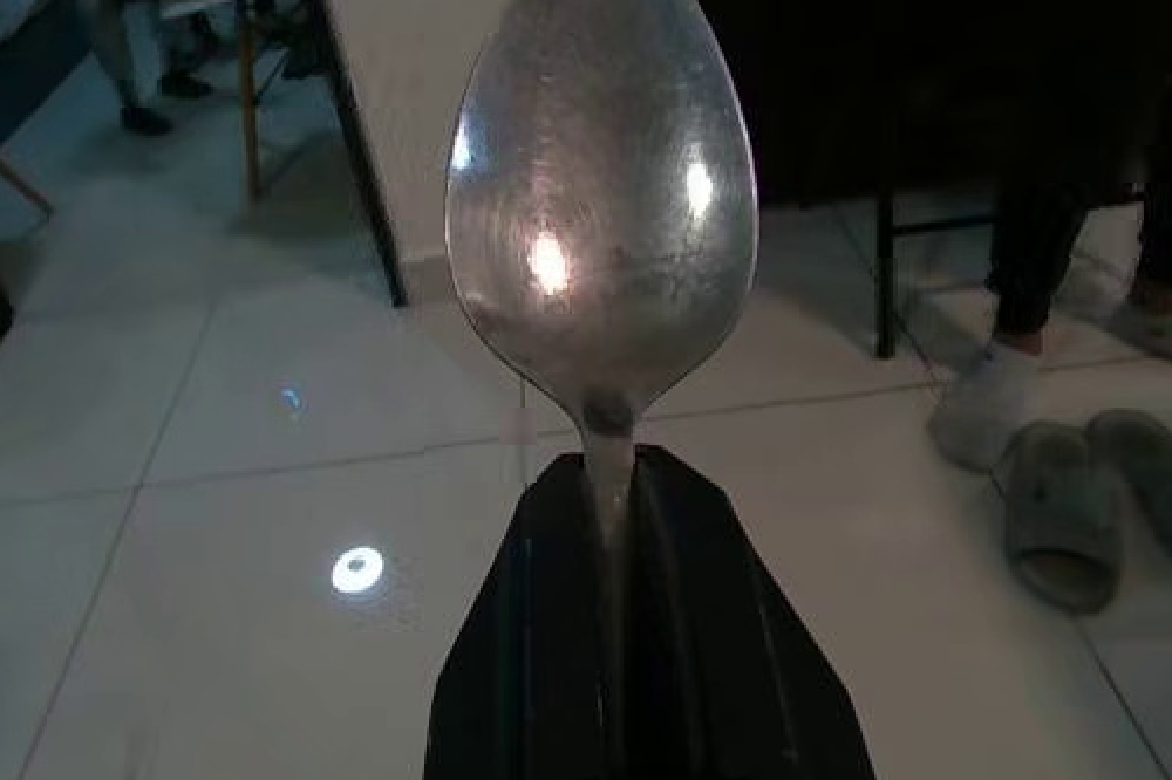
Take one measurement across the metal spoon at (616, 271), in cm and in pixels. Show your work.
Actual span ≈ 3.7 cm
Endpoints: (451, 271), (753, 271)
Span in the image = 753 − 451 = 302 px
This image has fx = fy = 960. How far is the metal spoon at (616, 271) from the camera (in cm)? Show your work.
Depth = focal length × actual span / span in the image = 960 × 3.7 / 302 = 11.8 cm
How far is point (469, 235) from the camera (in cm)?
11.8
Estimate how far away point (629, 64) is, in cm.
11.5
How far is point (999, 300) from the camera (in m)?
1.09
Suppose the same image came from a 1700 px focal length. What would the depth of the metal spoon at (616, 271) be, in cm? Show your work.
Depth = focal length × actual span / span in the image = 1700 × 3.7 / 302 = 20.8 cm
